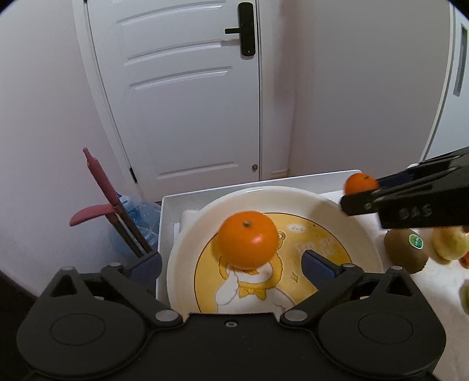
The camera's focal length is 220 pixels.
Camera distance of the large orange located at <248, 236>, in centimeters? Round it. Roughly 19 centimeters from the viewpoint.
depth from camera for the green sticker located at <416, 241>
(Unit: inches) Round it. 7 inches or so.
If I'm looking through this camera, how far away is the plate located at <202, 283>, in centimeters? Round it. 20 centimeters, roughly.
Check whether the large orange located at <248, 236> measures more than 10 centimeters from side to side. nope
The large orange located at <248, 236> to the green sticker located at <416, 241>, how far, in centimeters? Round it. It's about 19 centimeters.
